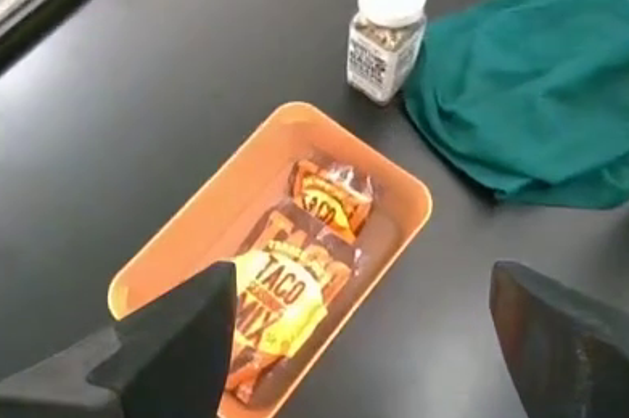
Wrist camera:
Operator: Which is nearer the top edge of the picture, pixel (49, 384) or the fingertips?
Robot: The fingertips are closer to the top edge than pixel (49, 384).
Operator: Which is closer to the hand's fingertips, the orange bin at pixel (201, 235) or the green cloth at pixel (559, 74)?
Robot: Looks like the orange bin.
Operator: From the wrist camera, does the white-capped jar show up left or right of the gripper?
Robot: Pretty sure it's right.
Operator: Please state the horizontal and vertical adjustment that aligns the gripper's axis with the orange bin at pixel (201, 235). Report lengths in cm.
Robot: Go 9.2 centimetres left and 9.7 centimetres down.
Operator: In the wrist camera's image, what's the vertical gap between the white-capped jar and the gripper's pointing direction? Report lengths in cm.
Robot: Roughly 4.0 centimetres up.
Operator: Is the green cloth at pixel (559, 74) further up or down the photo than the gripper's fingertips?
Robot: The green cloth at pixel (559, 74) is further up in the photo.
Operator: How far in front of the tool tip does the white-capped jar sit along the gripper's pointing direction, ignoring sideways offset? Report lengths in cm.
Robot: Approx. 27.4 centimetres.
